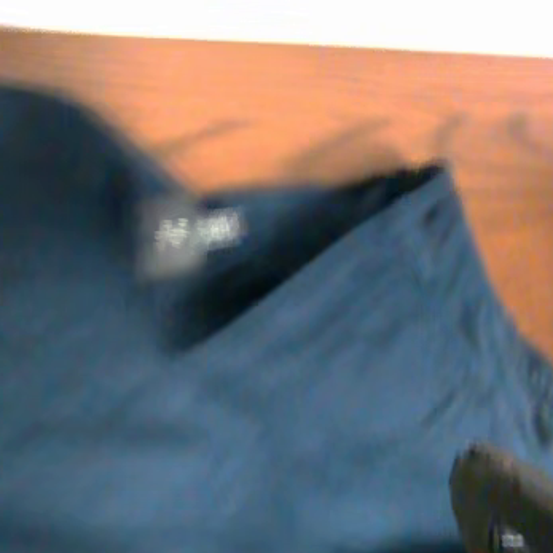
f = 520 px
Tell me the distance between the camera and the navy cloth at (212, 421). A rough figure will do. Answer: around 280 mm
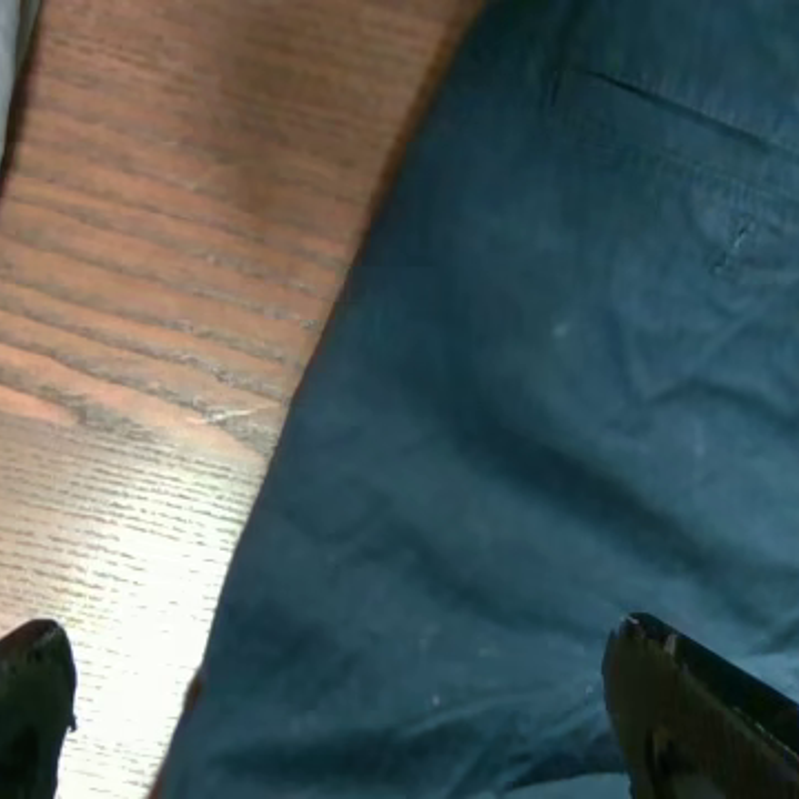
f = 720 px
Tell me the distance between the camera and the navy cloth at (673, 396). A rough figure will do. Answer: around 233 mm
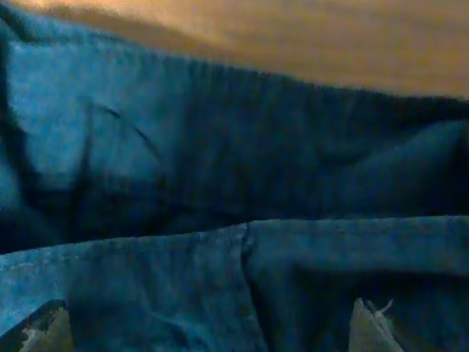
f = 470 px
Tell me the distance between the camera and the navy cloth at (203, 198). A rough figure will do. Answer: around 138 mm
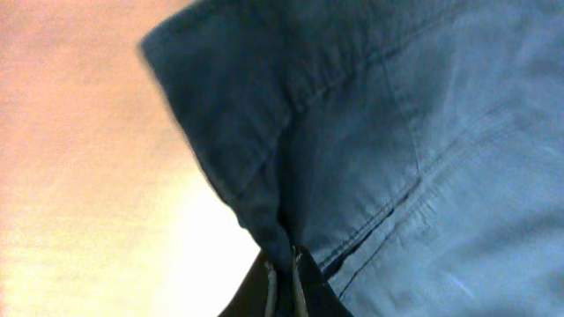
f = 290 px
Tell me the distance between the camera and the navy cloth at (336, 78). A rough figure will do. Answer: around 160 mm
